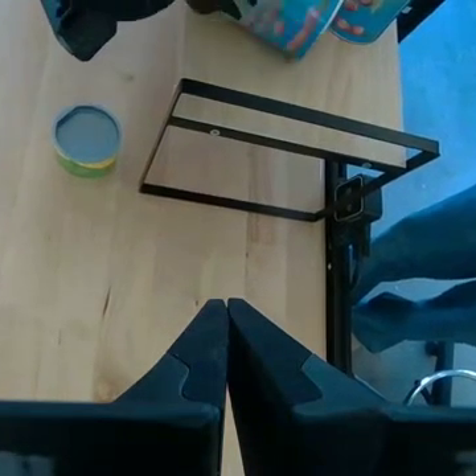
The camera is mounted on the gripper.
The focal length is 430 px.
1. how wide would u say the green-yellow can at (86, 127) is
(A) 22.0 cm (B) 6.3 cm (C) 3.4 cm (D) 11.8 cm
(B) 6.3 cm
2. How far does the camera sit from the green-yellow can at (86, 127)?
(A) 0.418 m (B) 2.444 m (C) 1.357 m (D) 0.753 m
(A) 0.418 m
